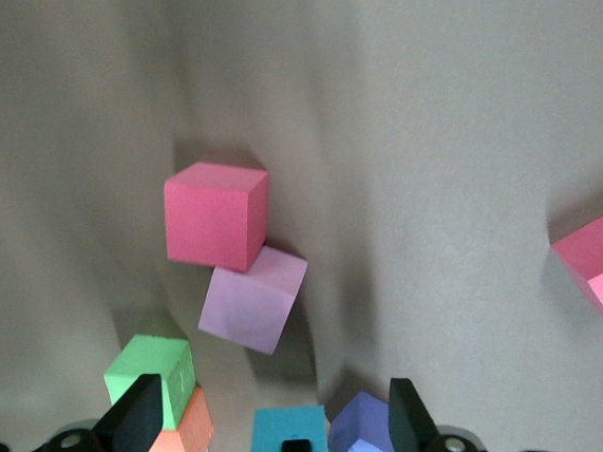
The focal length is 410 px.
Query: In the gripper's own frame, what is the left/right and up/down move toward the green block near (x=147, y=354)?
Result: 138 mm to the left / 62 mm down
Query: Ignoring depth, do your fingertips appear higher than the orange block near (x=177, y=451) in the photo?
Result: yes
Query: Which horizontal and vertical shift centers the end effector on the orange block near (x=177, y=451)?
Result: 109 mm to the left / 154 mm down
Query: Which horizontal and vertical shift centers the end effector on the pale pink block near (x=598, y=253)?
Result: 210 mm to the right / 47 mm up
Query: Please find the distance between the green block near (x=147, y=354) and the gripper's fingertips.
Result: 267 mm
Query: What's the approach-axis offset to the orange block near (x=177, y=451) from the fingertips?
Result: 211 mm
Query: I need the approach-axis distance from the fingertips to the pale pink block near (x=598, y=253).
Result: 114 mm
